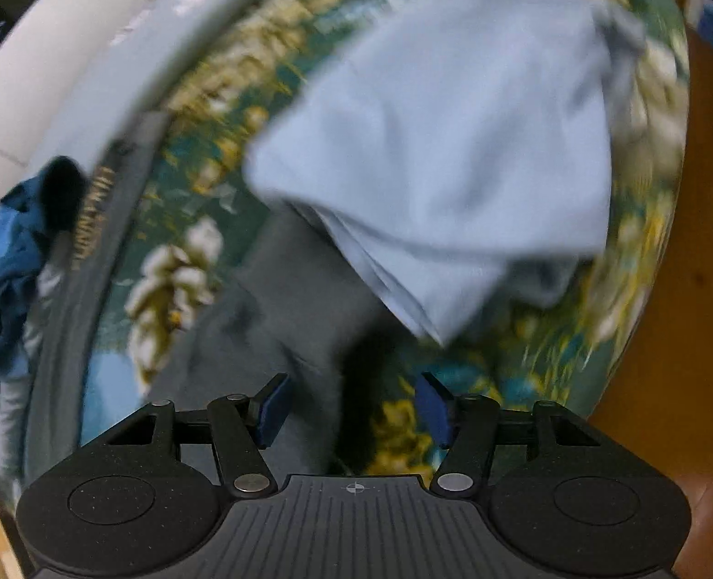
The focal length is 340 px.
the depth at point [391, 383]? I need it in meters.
0.193 meters.
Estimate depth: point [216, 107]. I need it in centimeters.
34.0 centimeters.
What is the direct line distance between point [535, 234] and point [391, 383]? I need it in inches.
4.5 inches.
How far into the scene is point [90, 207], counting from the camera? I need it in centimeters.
38.9 centimeters.
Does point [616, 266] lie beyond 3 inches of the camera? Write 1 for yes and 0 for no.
1
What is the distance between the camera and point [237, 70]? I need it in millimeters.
352 millimeters.
